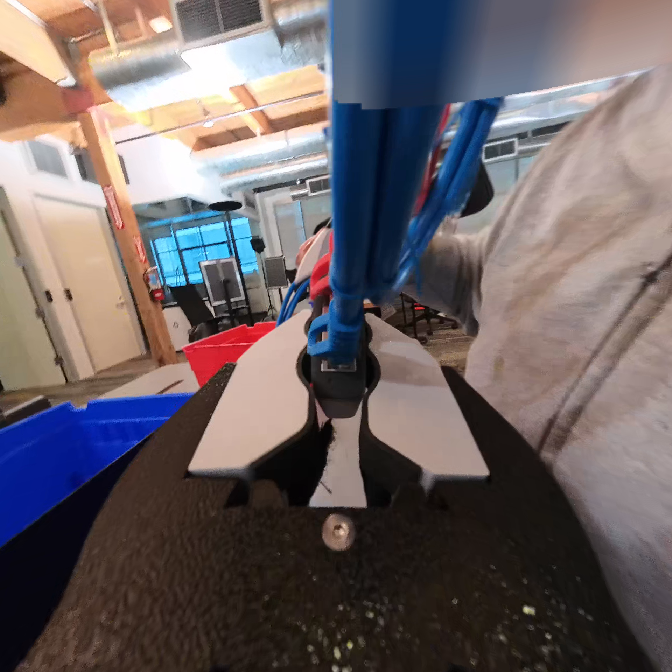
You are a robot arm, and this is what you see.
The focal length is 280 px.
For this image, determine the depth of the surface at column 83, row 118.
It's about 2.936 meters away.

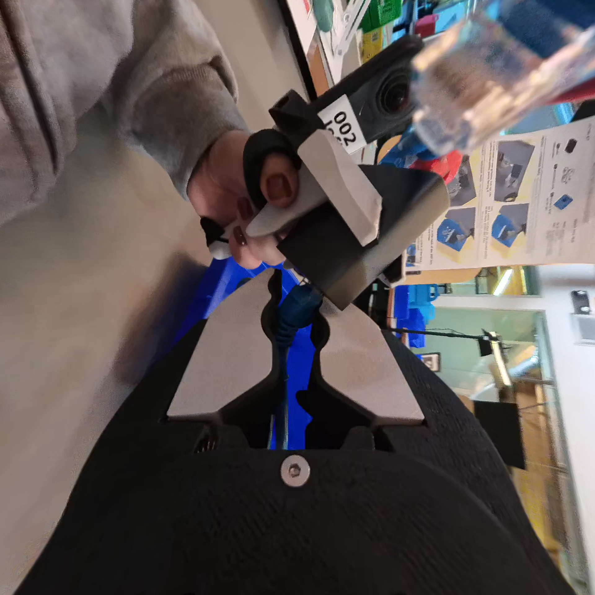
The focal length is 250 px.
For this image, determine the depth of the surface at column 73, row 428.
It's about 0.203 meters away.

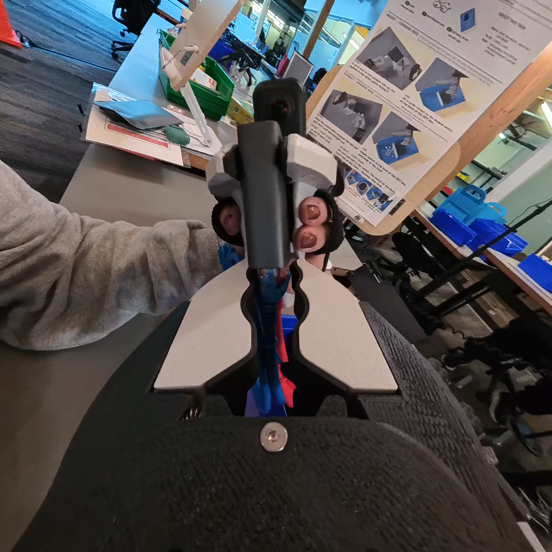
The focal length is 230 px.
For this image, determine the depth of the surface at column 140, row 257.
It's about 0.248 meters away.

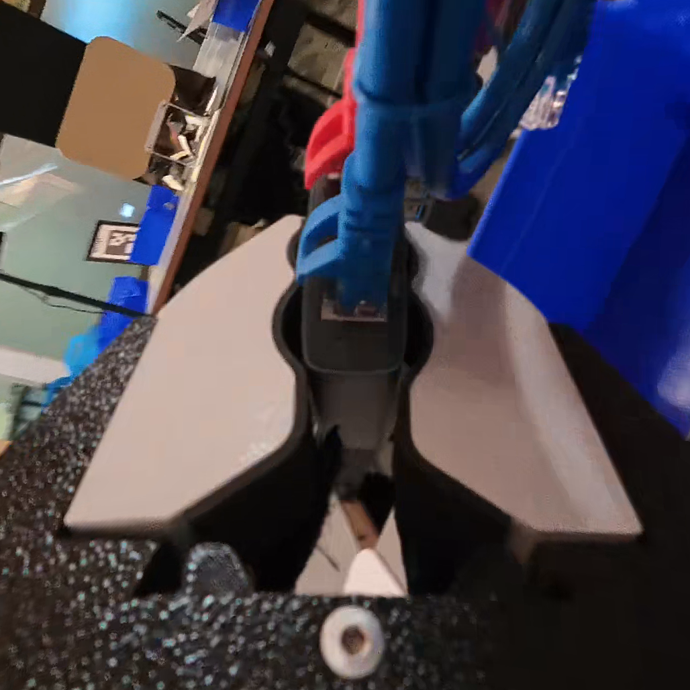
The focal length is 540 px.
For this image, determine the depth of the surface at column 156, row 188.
It's about 1.967 meters away.

